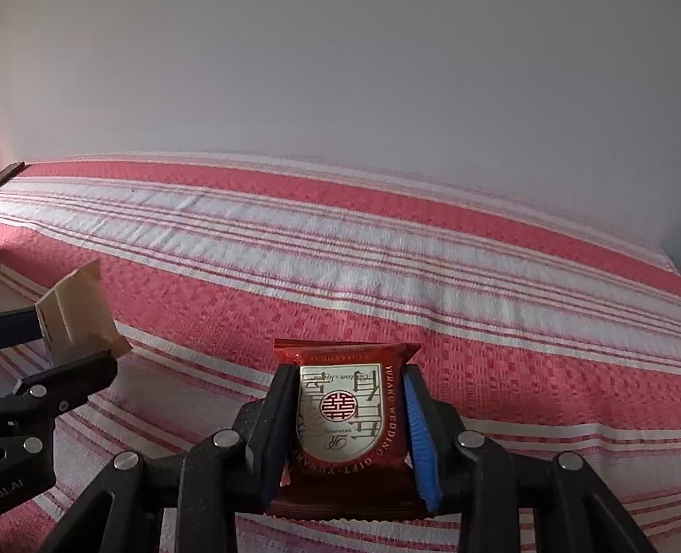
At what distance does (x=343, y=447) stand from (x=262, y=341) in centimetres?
7.7

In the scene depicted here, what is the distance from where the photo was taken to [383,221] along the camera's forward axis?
0.780 feet

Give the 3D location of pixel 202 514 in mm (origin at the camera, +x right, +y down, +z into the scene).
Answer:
(-26, 44, 48)

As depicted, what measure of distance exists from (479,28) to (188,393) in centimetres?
34.6

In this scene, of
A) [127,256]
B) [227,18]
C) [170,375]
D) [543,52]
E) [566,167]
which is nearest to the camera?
[170,375]

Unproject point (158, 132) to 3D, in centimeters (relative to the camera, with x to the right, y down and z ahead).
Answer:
(-22.1, -17.6, 34.9)

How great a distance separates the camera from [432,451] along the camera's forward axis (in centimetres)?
7.1

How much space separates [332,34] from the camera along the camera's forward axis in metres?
0.260

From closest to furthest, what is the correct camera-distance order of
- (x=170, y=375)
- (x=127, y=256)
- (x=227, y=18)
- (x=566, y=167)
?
(x=170, y=375) → (x=127, y=256) → (x=227, y=18) → (x=566, y=167)

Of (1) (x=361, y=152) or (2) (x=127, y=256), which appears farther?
(1) (x=361, y=152)

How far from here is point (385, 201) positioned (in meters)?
0.263

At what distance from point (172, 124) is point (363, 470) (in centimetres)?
40.4

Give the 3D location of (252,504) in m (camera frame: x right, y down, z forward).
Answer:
(-0.019, 0.048, 0.059)

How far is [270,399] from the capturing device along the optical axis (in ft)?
0.287

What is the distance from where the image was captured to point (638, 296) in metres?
0.198

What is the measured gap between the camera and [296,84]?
0.297 metres

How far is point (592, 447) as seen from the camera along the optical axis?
0.109 m

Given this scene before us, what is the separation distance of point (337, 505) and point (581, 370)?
146 mm

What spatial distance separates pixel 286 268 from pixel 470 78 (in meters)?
0.245

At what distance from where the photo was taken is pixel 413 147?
319 millimetres

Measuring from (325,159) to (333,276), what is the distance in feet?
0.580

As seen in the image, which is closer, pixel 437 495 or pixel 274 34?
pixel 437 495

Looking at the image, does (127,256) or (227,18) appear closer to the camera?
(127,256)
